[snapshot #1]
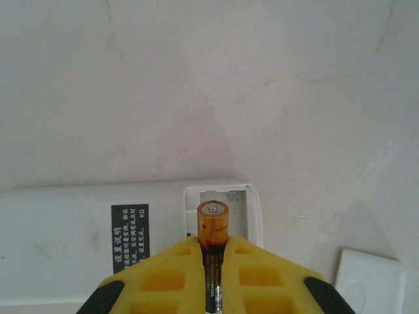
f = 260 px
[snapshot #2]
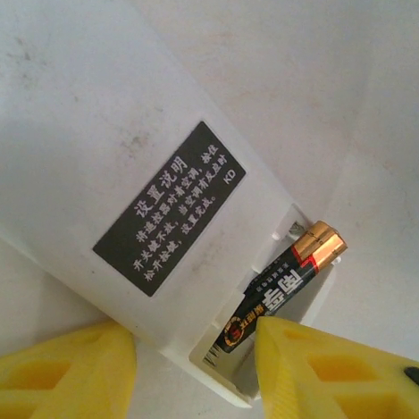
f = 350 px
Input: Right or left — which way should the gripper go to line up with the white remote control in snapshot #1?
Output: left
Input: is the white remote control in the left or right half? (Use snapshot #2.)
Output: left
